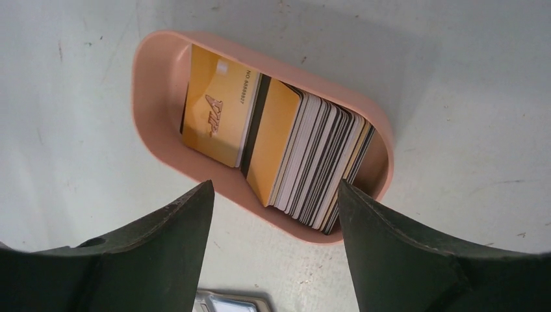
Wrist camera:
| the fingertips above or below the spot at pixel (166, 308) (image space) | above |
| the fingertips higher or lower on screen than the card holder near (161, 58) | lower |
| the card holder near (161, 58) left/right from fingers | 88 mm left |
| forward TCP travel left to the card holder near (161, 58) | 114 mm |
